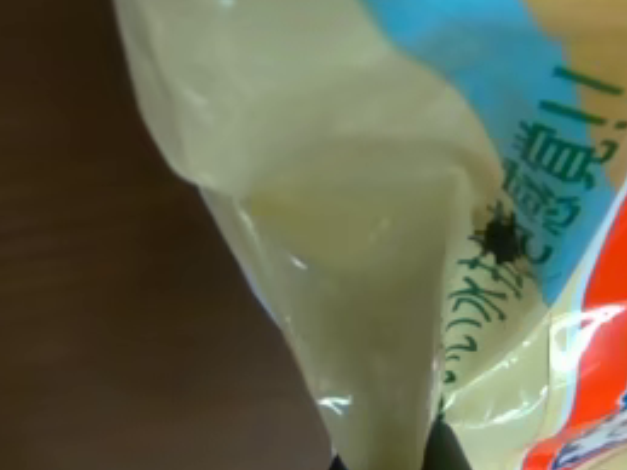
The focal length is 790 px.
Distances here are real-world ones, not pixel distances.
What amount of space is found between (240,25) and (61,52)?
5.5cm

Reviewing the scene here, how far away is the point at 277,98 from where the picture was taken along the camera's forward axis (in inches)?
8.27

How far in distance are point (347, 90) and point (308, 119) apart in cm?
1.3

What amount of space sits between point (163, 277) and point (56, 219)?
0.037m

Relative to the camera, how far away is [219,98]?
216mm

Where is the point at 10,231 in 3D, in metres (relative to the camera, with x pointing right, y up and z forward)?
(-0.090, 0.002, 0.251)

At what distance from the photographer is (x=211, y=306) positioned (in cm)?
23.9

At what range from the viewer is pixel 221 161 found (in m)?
0.216

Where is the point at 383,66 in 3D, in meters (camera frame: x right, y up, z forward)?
(0.019, 0.044, 0.202)

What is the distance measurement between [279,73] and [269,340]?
0.079 meters

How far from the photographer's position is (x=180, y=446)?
25.5 centimetres

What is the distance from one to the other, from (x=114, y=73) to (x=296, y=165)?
6.3cm

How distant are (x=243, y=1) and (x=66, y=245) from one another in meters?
0.092

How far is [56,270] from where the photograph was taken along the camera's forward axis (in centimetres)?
25.0

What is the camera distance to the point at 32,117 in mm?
239

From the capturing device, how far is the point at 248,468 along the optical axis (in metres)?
0.251

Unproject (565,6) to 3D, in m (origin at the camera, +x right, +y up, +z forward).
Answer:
(0.063, 0.057, 0.187)

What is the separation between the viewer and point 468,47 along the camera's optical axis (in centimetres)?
19.4
